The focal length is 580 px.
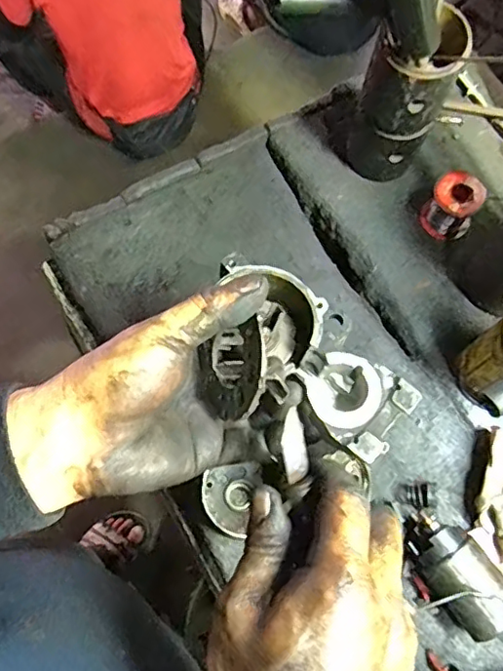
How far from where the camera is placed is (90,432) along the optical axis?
0.275 meters

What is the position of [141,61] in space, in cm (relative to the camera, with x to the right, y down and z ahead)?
(-24.7, -61.3, 131.0)

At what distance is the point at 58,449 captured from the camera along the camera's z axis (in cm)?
27.3

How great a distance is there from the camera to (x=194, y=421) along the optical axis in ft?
1.072

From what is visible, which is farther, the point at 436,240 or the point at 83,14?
the point at 83,14

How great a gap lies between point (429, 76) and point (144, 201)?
0.304m

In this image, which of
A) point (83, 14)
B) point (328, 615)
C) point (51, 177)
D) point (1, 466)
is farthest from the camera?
point (51, 177)

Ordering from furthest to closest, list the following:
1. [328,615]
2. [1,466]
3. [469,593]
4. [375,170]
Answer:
[375,170]
[469,593]
[1,466]
[328,615]

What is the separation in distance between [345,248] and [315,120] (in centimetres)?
15.2

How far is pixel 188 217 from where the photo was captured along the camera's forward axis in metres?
0.635

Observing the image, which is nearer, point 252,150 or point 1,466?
point 1,466

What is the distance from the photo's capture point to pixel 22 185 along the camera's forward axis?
143.9 centimetres

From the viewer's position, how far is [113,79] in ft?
4.304

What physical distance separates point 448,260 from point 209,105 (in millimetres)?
1160

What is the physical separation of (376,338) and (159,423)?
13.97 inches

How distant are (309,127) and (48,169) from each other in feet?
3.220

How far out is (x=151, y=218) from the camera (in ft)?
2.060

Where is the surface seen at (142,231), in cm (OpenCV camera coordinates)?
(-11.8, -11.2, 62.5)

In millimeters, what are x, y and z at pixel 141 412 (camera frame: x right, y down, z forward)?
(-54, 38, 282)

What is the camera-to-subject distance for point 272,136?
2.164 ft

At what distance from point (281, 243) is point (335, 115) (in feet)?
0.532

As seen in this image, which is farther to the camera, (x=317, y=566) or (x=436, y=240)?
(x=436, y=240)

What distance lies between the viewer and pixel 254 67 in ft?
5.168
